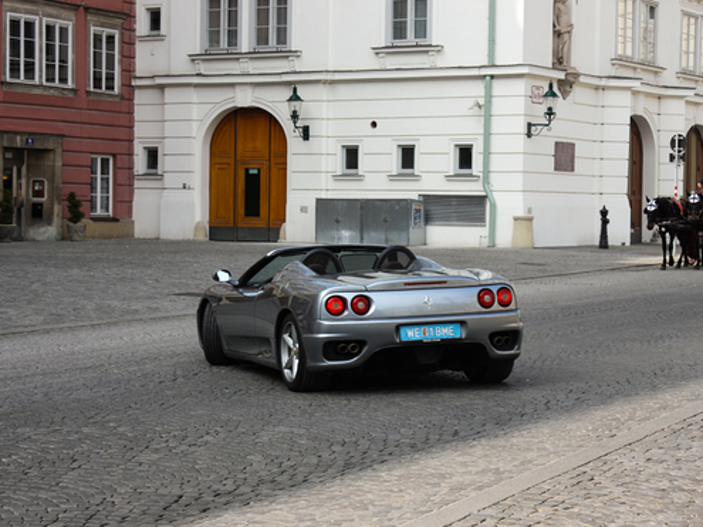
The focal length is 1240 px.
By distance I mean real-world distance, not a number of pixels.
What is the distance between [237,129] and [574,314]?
23045 mm

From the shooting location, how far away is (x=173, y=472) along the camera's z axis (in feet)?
21.9

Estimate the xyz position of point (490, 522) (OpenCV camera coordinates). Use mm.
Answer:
(617, 1145, 5526)

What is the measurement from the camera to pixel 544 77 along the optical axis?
34.2 m

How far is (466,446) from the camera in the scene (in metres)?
7.35

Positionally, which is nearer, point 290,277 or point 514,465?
point 514,465

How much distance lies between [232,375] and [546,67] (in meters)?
25.2

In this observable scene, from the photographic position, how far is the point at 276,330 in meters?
9.86

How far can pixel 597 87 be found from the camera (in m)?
36.7

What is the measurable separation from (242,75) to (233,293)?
26.8 metres

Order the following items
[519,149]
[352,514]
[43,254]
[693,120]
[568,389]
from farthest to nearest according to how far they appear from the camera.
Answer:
[693,120] → [519,149] → [43,254] → [568,389] → [352,514]

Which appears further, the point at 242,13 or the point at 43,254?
the point at 242,13

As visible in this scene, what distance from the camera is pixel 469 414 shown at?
8550 millimetres

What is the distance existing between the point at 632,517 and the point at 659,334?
8356 millimetres

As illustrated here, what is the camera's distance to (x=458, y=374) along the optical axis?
10707 millimetres

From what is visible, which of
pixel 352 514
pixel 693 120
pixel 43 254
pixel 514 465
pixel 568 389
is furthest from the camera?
pixel 693 120

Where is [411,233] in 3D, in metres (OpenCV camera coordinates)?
(1.63, -0.82, 34.14)

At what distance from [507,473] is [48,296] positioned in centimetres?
1253

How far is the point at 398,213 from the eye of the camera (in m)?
34.2

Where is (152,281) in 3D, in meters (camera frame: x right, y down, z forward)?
(-3.31, 0.31, 20.69)

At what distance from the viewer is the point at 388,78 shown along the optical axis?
3499 centimetres

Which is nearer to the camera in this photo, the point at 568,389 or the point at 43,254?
the point at 568,389

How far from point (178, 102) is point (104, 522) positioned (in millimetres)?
33146
